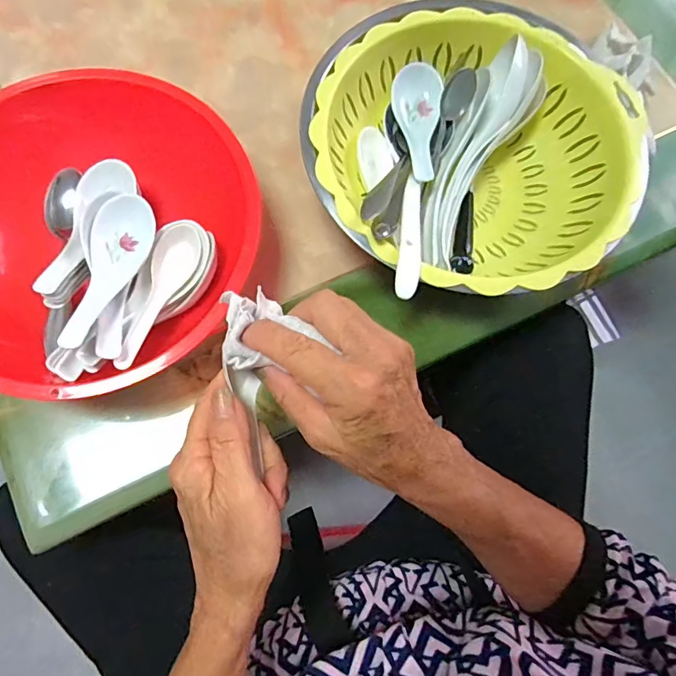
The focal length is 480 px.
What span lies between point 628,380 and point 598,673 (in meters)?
1.130

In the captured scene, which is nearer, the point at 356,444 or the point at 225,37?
the point at 356,444

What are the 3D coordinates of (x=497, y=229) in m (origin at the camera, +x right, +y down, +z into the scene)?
(0.136, -0.095, 0.436)

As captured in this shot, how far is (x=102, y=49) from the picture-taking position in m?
0.445

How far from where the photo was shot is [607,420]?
1.327 metres

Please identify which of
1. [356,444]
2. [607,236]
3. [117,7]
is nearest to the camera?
[356,444]

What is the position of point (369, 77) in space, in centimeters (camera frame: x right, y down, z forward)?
(2.5, -22.5, 41.6)

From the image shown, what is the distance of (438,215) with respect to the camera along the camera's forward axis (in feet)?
1.275

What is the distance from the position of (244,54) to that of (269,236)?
19.8 cm

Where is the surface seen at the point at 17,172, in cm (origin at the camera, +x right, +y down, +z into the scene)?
(-23.9, -12.4, 33.5)

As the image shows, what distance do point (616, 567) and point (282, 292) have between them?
11.46 inches

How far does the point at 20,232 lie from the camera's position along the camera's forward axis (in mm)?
336

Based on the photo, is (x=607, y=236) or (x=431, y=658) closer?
(x=431, y=658)

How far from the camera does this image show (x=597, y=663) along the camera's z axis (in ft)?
0.905

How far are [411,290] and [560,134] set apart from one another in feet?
0.737

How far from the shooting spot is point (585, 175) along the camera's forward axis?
1.379 feet

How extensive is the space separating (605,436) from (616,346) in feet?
0.845

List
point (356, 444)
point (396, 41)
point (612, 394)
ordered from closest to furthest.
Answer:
point (356, 444)
point (396, 41)
point (612, 394)

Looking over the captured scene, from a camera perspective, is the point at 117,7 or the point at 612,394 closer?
the point at 117,7

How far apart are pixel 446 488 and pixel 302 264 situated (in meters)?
0.223

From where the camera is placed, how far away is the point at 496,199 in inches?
17.49

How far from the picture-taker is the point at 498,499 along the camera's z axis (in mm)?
289

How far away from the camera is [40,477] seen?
34.5cm
